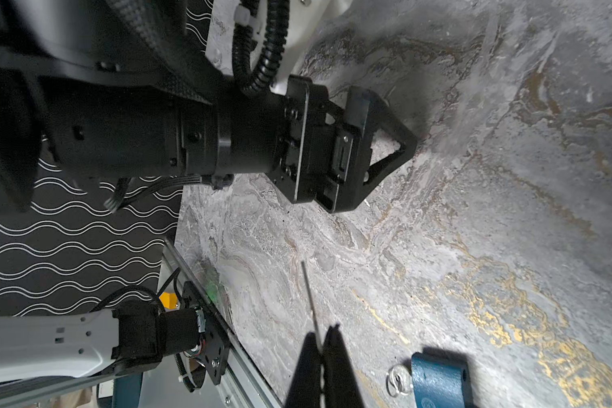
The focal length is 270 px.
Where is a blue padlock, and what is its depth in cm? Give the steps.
Position in the image: (439, 376)
Opposite edges: (414, 397), (471, 389)
Size in pixels = sqrt((471 - 414)**2 + (397 - 389)**2) = 58 px
True size ~ 3.8 cm
Distance = focal length * true size / size in pixels = 270 * 3.8 / 58 = 17.7 cm
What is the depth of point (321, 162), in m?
0.161
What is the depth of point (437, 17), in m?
0.215
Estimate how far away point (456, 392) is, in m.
0.170
